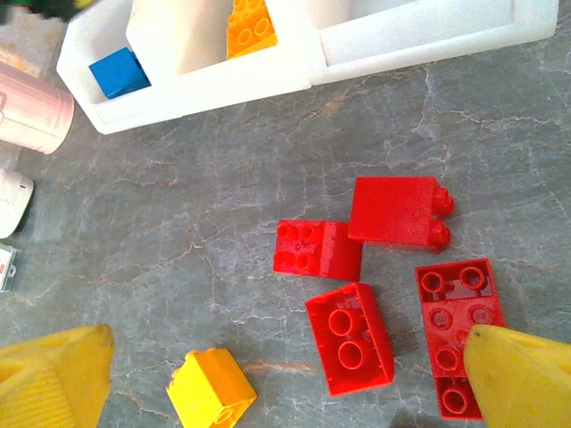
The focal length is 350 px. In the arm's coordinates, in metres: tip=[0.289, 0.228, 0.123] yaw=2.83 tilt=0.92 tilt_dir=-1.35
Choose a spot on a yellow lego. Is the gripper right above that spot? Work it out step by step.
Yellow lego: pixel (210, 388)
Where the gripper would land: (407, 330)
Error right in the picture ≈ -0.104 m
Error up in the picture ≈ -0.032 m
Picture right, in the arm's axes = (cos(yaw), sin(yaw)) = (cos(2.83), sin(2.83)) = (-0.952, 0.307)
Picture up, in the arm's axes = (-sin(yaw), cos(yaw)) = (-0.307, -0.952)
Move = error right × picture right + error up × picture up = -0.104 × (-0.952, 0.307) + (-0.032) × (-0.307, -0.952) = (0.109, -0.001) m
New position = tip + move = (0.289, 0.228) + (0.109, -0.001) = (0.398, 0.227) m
Distance to move = √(0.109² + (-0.001)²) = 0.109 m
Lined up (within 0.02 m)? 0.109 ≥ 0.02, so no
